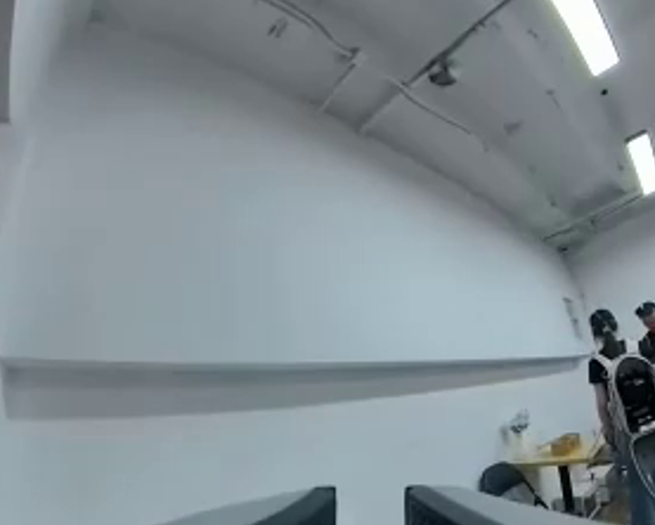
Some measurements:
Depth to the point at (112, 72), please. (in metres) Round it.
1.5
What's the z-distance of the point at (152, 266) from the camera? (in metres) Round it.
1.2
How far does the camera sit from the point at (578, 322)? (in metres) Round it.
3.9
